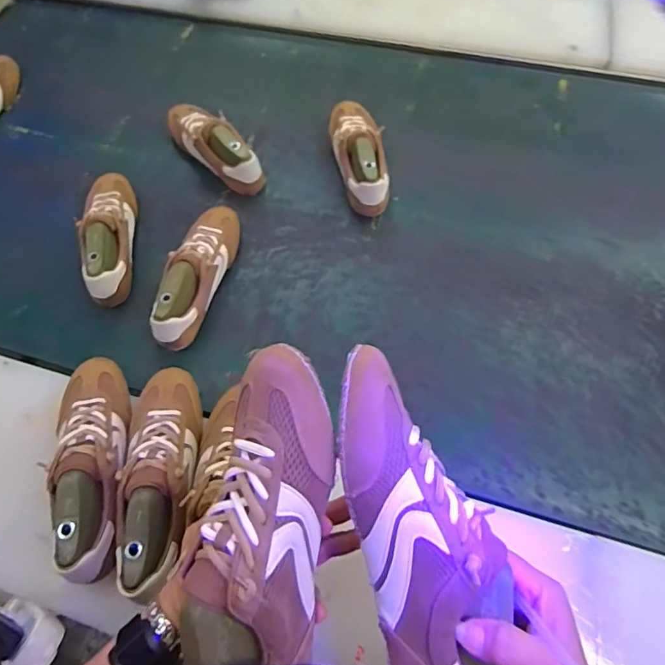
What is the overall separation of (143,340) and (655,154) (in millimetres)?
926

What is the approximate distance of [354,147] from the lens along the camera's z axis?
81.5cm

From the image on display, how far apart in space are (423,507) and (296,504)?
0.268 ft

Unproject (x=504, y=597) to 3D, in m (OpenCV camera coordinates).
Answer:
(0.109, 0.170, 0.355)

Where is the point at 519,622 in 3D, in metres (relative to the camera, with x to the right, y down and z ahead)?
(0.123, 0.192, 0.369)

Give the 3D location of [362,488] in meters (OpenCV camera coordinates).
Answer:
(0.019, 0.100, 0.346)

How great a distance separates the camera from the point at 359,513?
1.155ft

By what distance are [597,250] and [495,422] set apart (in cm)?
37.8

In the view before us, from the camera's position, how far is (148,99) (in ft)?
3.224

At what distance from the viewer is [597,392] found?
742 millimetres

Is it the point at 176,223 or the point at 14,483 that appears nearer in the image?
the point at 14,483

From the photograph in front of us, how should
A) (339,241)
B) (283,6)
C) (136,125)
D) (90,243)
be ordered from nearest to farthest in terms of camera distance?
(90,243), (339,241), (136,125), (283,6)

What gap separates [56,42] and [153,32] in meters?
0.226

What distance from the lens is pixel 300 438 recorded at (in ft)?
1.101

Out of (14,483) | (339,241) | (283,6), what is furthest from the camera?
(283,6)

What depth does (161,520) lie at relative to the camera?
524 mm

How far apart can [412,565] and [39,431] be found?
1.771 ft

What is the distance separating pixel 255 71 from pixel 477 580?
102.5 centimetres

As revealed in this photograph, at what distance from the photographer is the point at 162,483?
53.4cm

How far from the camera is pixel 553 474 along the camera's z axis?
2.224 feet

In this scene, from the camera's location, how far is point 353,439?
347 mm

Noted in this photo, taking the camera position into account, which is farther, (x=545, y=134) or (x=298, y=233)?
(x=545, y=134)

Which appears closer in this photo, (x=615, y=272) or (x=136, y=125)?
(x=615, y=272)
